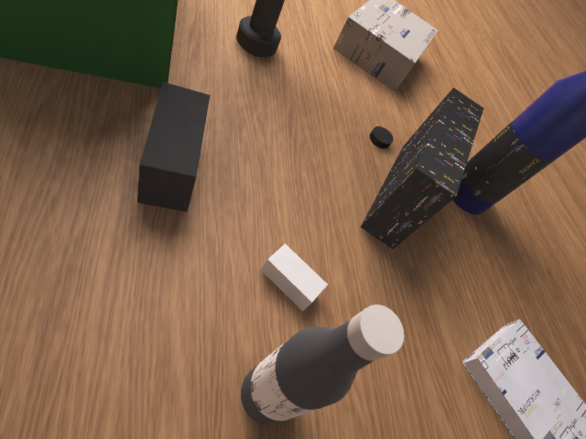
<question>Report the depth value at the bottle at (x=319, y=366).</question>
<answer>271 mm</answer>
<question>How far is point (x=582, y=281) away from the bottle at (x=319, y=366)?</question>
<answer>680 mm</answer>
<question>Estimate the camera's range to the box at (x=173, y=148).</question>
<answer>447 mm</answer>
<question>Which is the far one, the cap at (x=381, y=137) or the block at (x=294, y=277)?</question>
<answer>the cap</answer>
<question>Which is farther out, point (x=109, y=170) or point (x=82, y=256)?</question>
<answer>point (x=109, y=170)</answer>
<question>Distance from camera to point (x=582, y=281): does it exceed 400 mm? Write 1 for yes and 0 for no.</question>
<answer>1</answer>
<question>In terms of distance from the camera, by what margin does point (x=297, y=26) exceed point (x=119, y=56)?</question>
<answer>294 mm</answer>
